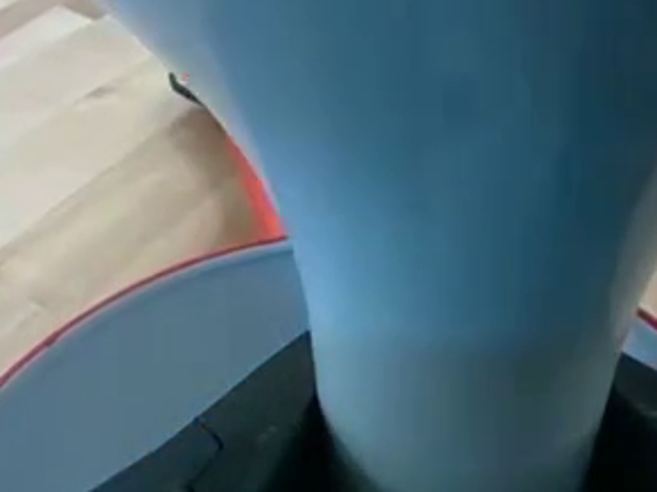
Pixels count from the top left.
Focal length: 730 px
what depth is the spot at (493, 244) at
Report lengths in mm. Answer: 62
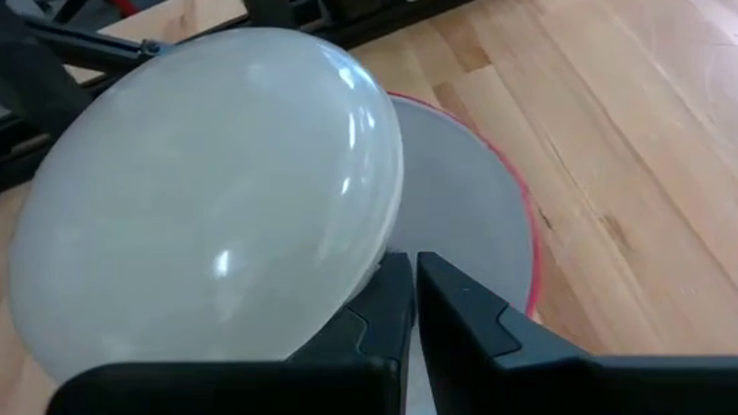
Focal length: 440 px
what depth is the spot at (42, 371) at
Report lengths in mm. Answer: 295
